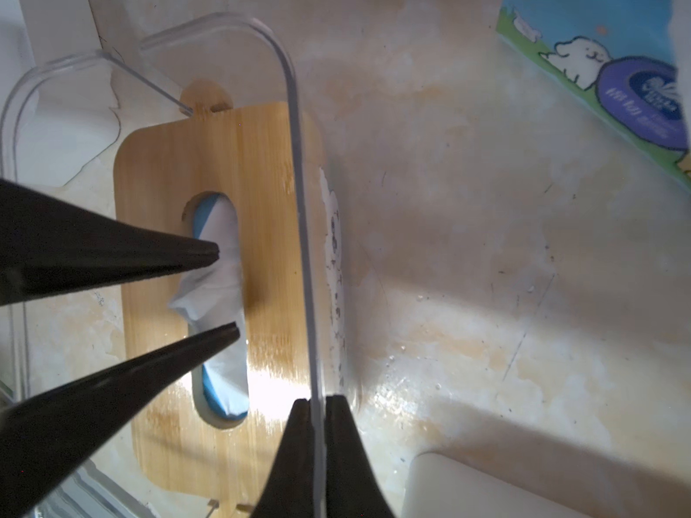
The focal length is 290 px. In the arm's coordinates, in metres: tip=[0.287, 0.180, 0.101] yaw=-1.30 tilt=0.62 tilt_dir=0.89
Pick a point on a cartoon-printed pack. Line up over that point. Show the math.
Cartoon-printed pack: at (597, 42)
Spot straight below the gripper: (376, 346)
Offset right in the image ≈ 0.087 m
Offset up in the image ≈ 0.119 m
Image right, in the arm's axes = (cos(yaw), sin(yaw)) = (cos(-1.30), sin(-1.30)) = (0.267, -0.964)
Image up, in the arm's axes = (-sin(yaw), cos(yaw)) = (0.964, 0.267)
Move = offset right × image right + offset up × image up = 0.087 × (0.267, -0.964) + 0.119 × (0.964, 0.267) = (0.138, -0.052) m
Target = tip + move = (0.287, 0.180) + (0.138, -0.052) = (0.425, 0.128) m
Distance to move = √(0.138² + (-0.052)²) = 0.147 m
Lined up before moving (within 0.02 m)? 0.147 ≥ 0.02, so no
